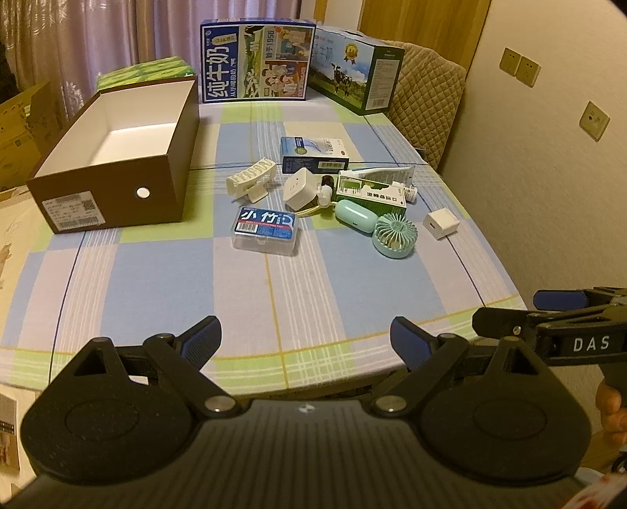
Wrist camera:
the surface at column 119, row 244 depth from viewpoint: 36.3cm.
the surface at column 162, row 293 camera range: 32.9cm.
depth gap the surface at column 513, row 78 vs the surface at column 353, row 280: 30.7cm.
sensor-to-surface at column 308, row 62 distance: 65.9cm.
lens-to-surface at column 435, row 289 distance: 38.5cm.
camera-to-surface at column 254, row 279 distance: 36.2cm.
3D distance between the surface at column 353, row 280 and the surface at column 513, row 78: 95.7cm.
